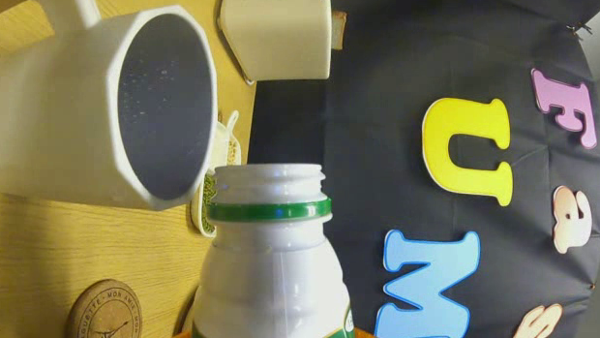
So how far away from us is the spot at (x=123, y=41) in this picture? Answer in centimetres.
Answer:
6.8 centimetres
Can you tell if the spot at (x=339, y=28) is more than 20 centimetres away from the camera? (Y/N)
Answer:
Y
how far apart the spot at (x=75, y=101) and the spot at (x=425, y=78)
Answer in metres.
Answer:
0.785 metres
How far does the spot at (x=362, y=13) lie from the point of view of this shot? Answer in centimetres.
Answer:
75.1 centimetres
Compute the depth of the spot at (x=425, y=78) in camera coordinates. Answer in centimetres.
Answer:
71.8 centimetres
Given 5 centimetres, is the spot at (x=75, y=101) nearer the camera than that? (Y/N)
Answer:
N
